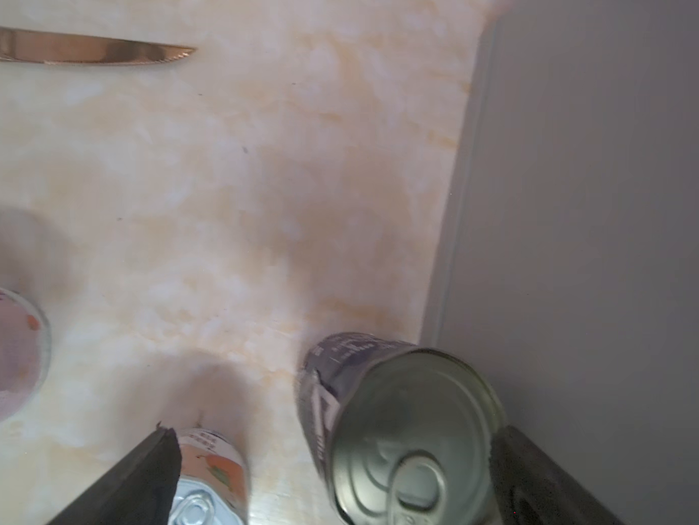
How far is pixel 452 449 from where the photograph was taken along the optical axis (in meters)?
0.134

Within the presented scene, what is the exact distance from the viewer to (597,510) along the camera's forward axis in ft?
0.220

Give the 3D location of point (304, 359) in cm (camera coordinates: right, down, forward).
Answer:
(-3.0, 6.0, 22.5)

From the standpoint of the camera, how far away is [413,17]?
11.02 inches

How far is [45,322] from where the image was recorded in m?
0.187

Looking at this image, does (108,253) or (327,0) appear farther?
(327,0)

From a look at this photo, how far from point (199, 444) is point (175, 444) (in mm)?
106

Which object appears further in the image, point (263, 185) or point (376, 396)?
point (263, 185)

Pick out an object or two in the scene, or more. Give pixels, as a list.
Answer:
- grey counter (629, 230)

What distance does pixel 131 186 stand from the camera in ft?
0.678

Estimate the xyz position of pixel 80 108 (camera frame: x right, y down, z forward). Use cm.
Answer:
(-17.0, -9.1, 20.3)

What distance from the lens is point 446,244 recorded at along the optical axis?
0.845 ft

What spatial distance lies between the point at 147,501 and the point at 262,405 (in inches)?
5.41

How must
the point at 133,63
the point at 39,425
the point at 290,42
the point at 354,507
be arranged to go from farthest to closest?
1. the point at 290,42
2. the point at 133,63
3. the point at 39,425
4. the point at 354,507

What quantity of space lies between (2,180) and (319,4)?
0.784 ft

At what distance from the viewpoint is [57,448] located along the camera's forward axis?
183mm

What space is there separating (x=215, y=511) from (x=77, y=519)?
0.345ft

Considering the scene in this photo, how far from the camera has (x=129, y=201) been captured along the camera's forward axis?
0.205 metres
